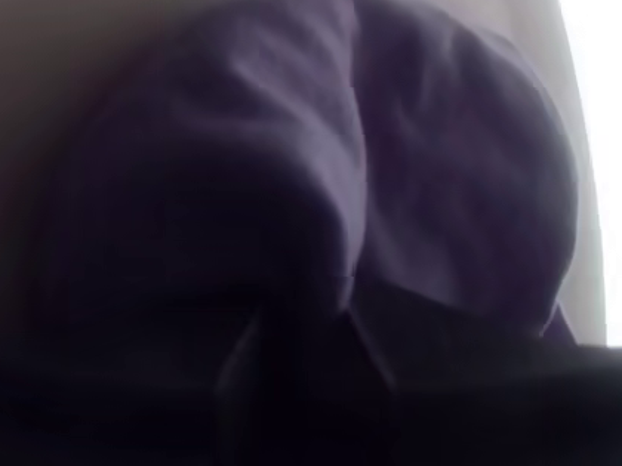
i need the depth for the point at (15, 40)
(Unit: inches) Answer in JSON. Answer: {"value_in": 3.0}
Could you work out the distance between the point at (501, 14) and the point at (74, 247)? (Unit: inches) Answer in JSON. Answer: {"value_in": 9.1}
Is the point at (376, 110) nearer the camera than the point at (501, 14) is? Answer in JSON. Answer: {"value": true}
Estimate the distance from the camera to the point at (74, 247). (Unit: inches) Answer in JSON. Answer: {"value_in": 3.0}
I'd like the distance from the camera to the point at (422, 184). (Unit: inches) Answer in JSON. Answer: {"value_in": 4.4}
